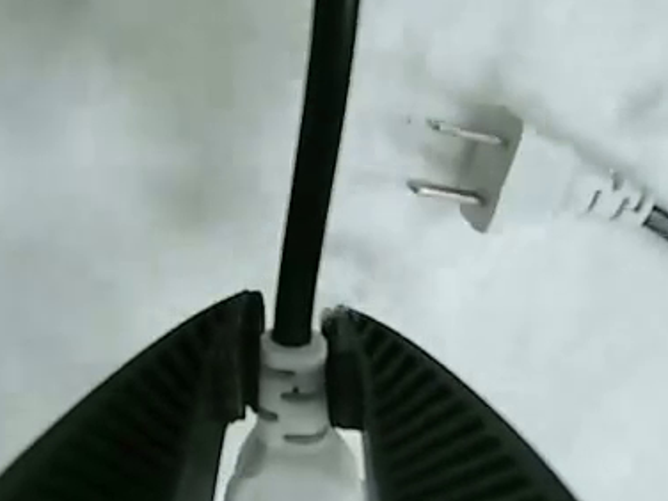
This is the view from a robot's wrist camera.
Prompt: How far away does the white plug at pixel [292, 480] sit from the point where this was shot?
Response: The white plug at pixel [292, 480] sits about 0.126 m away.

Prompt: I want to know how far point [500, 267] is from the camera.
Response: Close to 0.174 m.

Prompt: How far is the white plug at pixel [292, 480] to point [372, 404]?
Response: About 0.025 m, straight-line.

